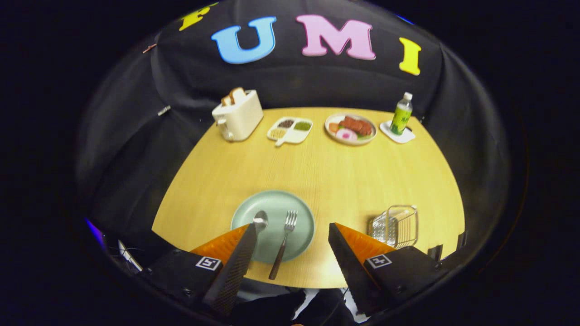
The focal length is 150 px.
I'm trying to figure out if the surface at (236, 121) or the fork is closer to the camera. Which? Reply in plain English.
Answer: Closer: the fork
How far does the camera sit from the cream toaster? Reply in plain English.
Answer: 489 millimetres or so.
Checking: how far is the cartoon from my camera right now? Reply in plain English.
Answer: I can't see the cartoon here.
Where in the image do you see a white divided dish, and how far from the camera (in millimeters)?
Answer: (290, 130), 561 millimetres
What is the depth value of the surface at (318, 268)? Reply in plain English.
Answer: It's about 245 millimetres away.
